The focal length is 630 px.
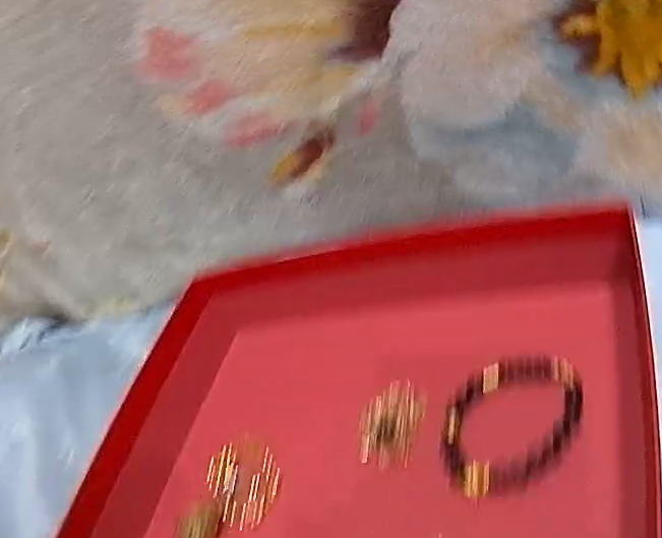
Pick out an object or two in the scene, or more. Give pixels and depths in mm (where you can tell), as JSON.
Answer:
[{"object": "small gold pendant", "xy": [392, 421], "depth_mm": 283}, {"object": "dark bead bracelet", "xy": [517, 424]}]

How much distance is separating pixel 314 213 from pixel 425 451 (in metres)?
0.190

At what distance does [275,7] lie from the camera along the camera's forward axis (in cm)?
30.8

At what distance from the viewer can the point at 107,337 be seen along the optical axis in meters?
0.490

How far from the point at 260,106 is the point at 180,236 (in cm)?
13.9

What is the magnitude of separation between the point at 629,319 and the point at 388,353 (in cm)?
12.2

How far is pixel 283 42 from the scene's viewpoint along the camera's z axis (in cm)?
32.2

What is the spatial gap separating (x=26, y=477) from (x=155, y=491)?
0.423 ft

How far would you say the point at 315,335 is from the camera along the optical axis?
1.165 feet

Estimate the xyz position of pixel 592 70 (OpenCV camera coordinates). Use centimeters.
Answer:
(12.2, -10.2, 27.8)

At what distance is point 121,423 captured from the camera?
296 millimetres

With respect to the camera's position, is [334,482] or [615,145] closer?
[334,482]

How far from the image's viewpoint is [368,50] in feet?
1.028

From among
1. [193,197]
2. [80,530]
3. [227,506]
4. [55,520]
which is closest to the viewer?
[80,530]

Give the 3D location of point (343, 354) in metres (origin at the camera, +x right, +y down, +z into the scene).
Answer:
(0.006, 0.045, 0.333)

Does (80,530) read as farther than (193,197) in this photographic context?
No

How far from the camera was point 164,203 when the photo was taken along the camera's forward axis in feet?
1.423

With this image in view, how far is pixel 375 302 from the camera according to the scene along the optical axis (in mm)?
345
